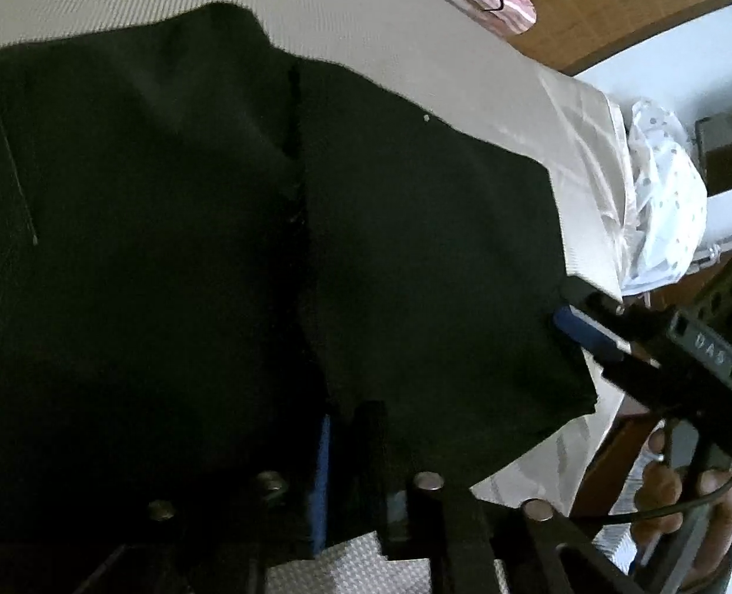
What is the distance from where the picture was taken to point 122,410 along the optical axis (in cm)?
8.4

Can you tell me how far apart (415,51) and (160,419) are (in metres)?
0.32

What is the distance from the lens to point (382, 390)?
0.14m

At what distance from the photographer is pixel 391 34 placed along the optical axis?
0.25 meters

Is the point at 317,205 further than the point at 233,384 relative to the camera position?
Yes

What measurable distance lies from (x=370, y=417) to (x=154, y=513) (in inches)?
2.75

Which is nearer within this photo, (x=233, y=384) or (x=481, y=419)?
(x=233, y=384)

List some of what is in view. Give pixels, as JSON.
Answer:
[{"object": "white textured bed sheet", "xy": [109, 1]}]

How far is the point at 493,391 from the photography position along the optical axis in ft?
0.59

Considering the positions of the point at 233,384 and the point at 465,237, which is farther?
the point at 465,237

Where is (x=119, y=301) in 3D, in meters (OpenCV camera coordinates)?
(-0.072, 0.000, 0.088)

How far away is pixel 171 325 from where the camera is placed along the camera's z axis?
0.10 m

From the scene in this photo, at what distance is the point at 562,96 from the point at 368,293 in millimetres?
848

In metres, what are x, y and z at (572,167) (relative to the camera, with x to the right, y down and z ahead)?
(0.313, -0.197, 0.458)

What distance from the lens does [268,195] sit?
0.403 feet

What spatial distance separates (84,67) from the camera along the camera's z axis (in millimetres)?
81

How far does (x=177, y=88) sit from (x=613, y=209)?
0.95 metres

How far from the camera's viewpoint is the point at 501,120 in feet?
1.06
